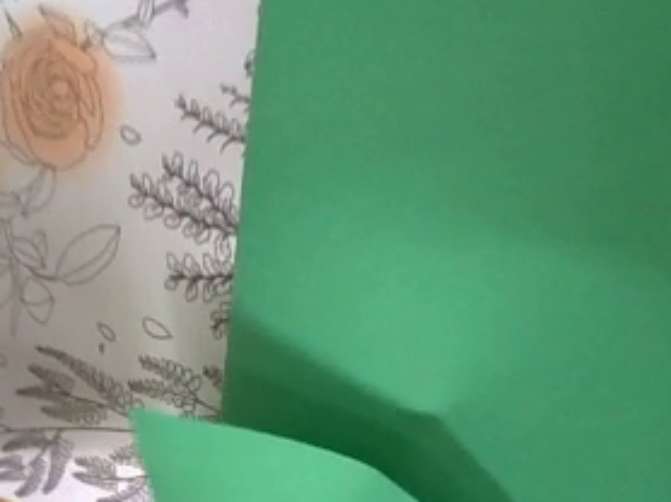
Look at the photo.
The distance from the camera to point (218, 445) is 16.8cm.
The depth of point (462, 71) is 14.1cm.
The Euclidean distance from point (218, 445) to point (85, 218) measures 5.3cm.
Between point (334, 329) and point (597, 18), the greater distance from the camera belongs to point (334, 329).
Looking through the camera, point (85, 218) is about 18.8cm away.
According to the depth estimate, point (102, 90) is 17.9cm from the camera.
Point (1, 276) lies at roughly 20.4cm from the camera.
